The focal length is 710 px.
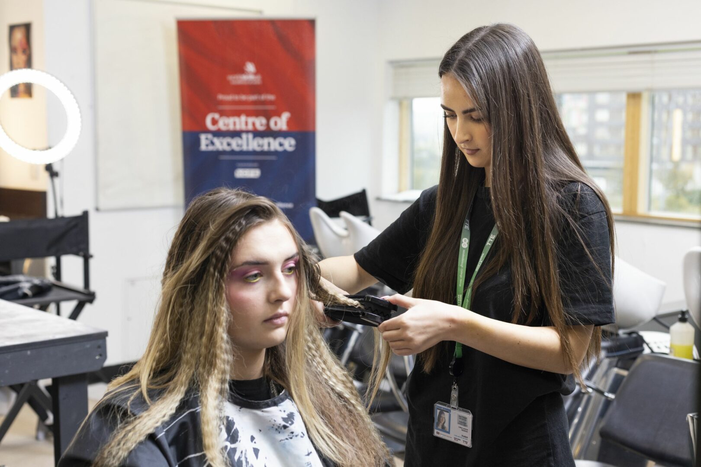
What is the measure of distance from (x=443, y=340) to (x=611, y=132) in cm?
349

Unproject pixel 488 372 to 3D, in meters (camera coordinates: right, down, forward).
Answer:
(0.25, 0.25, 1.29)

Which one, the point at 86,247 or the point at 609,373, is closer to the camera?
the point at 609,373

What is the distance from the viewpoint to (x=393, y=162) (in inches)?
216

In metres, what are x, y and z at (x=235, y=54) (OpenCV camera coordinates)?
(-0.68, -1.07, 4.21)

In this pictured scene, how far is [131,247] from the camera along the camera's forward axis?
4312 mm

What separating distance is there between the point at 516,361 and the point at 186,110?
3369 millimetres

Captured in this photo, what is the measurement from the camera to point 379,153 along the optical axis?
5398 mm

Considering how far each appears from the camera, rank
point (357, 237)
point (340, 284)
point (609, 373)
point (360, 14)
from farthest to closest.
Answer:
point (360, 14), point (357, 237), point (609, 373), point (340, 284)

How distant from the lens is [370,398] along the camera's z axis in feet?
4.84

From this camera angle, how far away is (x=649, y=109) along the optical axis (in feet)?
13.5

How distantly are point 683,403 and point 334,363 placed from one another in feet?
3.44

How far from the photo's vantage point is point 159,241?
14.5ft

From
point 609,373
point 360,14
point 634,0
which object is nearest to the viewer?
point 609,373

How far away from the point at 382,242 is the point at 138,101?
123 inches

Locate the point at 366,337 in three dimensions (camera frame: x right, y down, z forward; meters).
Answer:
(0.07, 0.47, 3.22)

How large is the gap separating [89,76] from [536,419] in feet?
11.7

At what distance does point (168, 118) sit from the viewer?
173 inches

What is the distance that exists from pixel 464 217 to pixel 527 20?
338 centimetres

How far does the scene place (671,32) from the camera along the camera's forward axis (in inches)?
149

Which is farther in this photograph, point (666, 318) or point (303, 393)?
point (666, 318)

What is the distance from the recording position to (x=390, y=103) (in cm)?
539

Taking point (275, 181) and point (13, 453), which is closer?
point (13, 453)
